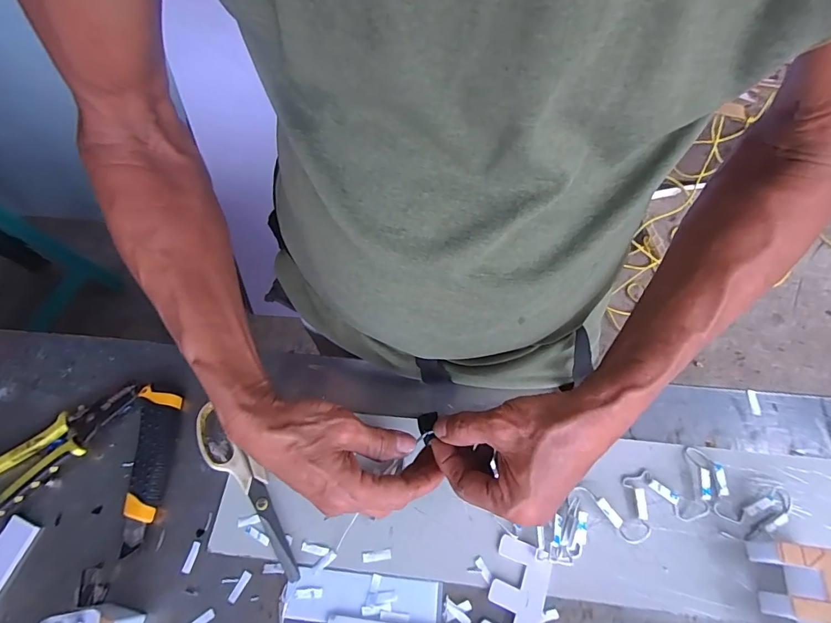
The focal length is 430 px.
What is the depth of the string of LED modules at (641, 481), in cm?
38.7
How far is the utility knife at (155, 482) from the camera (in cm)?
43.0
